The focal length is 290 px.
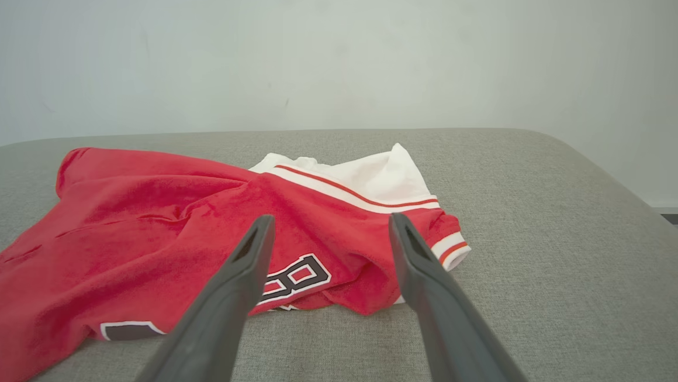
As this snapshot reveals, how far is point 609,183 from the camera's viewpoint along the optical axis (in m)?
0.34

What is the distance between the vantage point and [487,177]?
0.34 m

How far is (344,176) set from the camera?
0.799ft

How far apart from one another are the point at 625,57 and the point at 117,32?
1.01 m

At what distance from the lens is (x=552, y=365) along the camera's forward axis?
167 millimetres

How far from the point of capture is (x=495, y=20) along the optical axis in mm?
539

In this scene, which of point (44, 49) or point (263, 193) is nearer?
point (263, 193)

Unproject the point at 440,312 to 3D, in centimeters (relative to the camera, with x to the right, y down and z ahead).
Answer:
(2.6, 3.1, 7.0)

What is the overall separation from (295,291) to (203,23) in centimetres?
58.5

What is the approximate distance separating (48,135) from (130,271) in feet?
2.61

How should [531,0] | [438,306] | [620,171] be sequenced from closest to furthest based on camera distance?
[438,306], [531,0], [620,171]

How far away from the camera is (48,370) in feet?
0.57

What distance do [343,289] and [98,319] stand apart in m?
0.16

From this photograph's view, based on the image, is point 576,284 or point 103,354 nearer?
point 103,354

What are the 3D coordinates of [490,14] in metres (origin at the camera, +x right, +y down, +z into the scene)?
(0.276, -0.320, 0.535)

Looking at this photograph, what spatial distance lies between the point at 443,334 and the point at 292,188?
182mm

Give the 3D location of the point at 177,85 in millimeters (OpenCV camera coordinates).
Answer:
(-344, -225, 629)

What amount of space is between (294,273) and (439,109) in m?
0.54

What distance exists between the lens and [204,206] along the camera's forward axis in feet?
0.78

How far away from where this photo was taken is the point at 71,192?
0.25 m

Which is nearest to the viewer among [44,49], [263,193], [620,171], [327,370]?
[327,370]

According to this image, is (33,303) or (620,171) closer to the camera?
(33,303)

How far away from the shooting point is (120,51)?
597 mm
